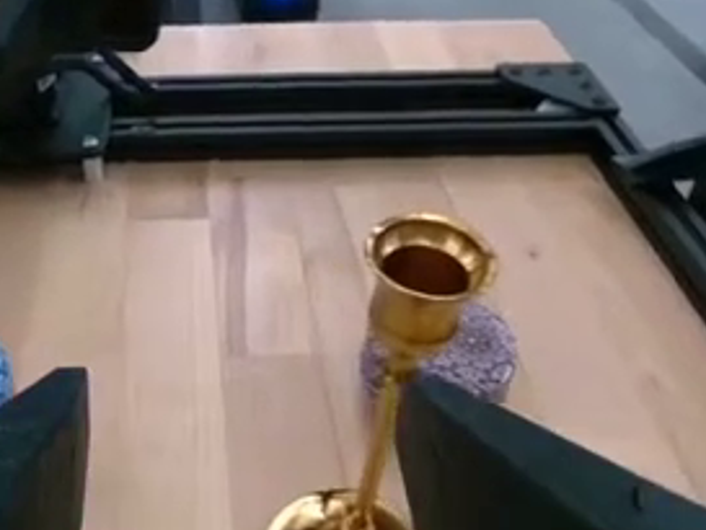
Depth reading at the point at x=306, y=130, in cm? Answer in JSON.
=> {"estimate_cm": 52.7}
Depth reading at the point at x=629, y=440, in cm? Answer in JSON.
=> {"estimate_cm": 39.2}
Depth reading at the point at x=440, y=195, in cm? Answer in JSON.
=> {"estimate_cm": 51.5}
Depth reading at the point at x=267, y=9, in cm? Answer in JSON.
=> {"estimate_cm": 255.9}
